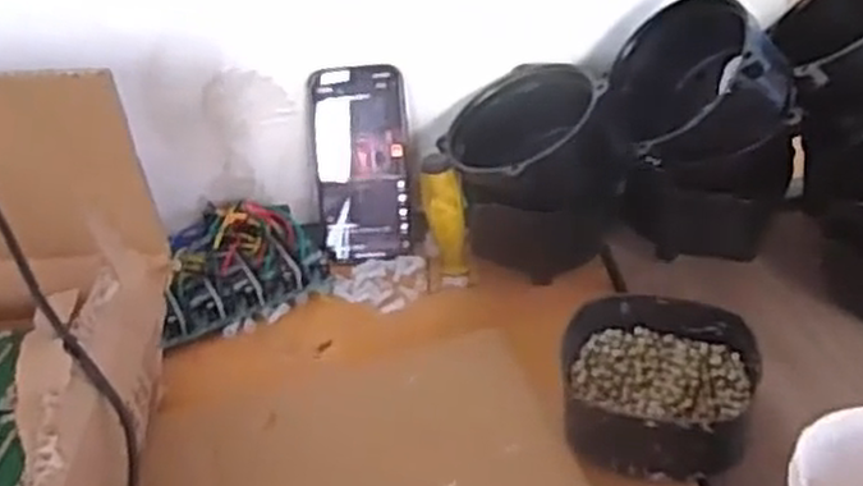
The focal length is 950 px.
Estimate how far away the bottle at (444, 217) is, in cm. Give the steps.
Opposite edges: (434, 151), (456, 282)
True size ≈ 10.6 cm
Apparent size = √((456 − 434)² + (282 − 151)²) = 133 px
Depth = focal length × true size / apparent size = 950 × 10.6 / 133 = 75.7 cm
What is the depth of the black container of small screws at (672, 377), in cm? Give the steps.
Opposite edges: (561, 375), (761, 375)
True size ≈ 12.7 cm
Apparent size = 761 − 561 = 200 px
Depth = focal length × true size / apparent size = 950 × 12.7 / 200 = 60.3 cm
